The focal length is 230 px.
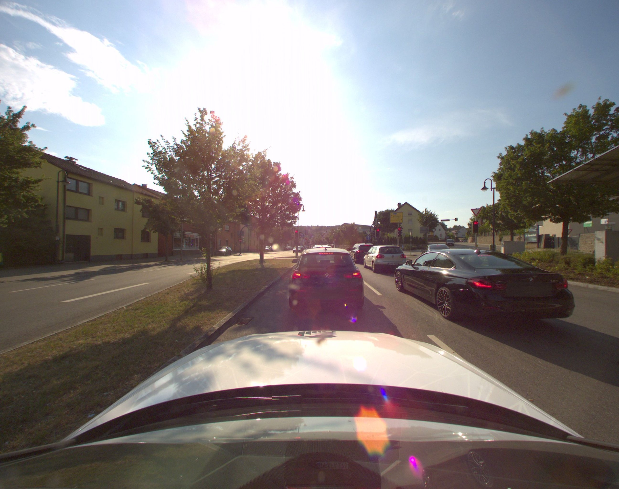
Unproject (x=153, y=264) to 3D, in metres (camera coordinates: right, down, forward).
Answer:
(-14.01, 1.83, 20.27)

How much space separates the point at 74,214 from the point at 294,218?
1780 cm

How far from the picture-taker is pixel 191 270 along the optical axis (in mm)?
14617

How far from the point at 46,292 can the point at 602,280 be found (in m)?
18.8

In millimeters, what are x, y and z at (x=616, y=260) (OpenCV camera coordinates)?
(10773, 600, 8229)

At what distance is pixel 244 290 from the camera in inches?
270

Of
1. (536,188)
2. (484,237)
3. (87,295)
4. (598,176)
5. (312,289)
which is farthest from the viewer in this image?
(484,237)

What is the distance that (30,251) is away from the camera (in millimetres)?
15704

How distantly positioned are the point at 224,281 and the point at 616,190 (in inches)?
777

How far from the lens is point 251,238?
6429cm

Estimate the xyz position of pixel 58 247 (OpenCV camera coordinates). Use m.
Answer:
(-18.99, 0.28, 17.20)

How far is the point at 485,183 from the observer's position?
19.2 meters

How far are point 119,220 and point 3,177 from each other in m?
12.5

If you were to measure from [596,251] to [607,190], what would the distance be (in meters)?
4.02

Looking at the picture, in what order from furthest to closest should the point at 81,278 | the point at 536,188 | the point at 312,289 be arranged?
the point at 536,188
the point at 81,278
the point at 312,289

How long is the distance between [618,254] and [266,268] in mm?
16151

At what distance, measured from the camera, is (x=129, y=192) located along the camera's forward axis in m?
23.8

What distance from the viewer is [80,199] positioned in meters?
18.8

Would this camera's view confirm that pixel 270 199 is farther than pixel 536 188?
Yes

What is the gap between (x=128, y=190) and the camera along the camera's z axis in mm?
23736

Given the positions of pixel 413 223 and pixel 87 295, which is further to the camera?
pixel 413 223

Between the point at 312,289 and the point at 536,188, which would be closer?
the point at 312,289

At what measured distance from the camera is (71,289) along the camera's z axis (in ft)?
27.3
